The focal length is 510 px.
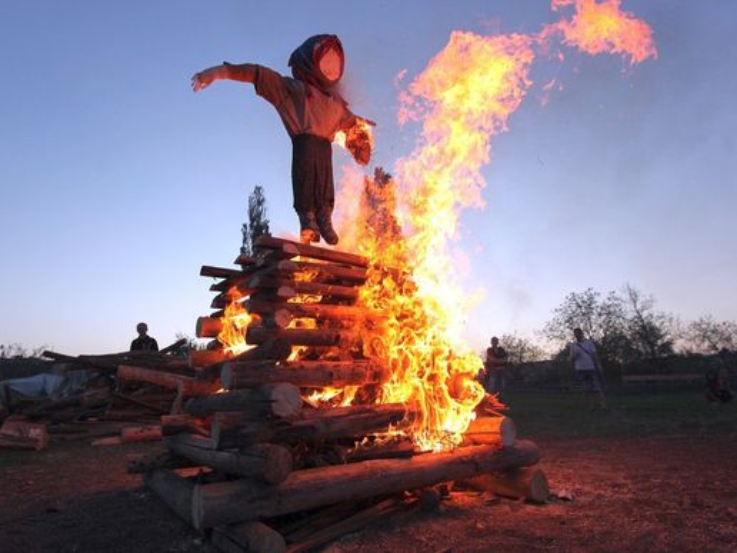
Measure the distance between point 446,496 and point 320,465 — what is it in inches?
67.7

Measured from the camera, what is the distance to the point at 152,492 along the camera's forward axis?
20.7 ft

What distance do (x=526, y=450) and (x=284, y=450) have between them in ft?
10.6

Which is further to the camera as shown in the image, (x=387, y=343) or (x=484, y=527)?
(x=387, y=343)

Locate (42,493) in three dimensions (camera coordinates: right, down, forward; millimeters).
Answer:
(-4214, 2802, 6320)

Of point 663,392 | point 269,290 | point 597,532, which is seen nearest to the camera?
point 597,532

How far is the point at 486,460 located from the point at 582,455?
3.31 m

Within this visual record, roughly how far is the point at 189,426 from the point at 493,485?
12.0 ft

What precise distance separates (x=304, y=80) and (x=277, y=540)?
5.25 m

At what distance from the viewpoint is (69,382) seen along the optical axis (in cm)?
1745

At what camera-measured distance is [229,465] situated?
15.1ft

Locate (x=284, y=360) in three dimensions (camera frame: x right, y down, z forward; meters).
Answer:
(-0.87, 0.87, 5.18)

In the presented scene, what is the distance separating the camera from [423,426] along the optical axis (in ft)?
20.0

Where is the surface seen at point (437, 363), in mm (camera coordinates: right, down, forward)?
(846, 1077, 6302)

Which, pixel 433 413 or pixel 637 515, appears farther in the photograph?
pixel 433 413

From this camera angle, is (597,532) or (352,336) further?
(352,336)

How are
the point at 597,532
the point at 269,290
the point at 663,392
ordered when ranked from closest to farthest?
the point at 597,532
the point at 269,290
the point at 663,392

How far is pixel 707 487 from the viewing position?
5877 mm

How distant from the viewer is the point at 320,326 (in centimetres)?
594

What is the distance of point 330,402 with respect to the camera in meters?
5.98

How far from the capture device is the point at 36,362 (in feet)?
97.0

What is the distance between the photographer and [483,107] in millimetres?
7140

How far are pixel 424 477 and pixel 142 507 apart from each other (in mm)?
3249
